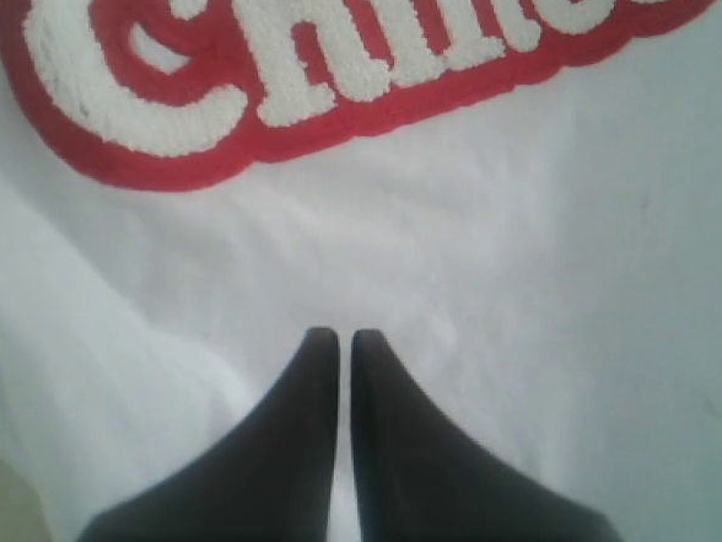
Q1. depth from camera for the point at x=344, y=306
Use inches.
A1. That's 7.3in.

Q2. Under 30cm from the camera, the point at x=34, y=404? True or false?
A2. true

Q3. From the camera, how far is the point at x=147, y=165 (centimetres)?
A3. I'd estimate 15.6cm.

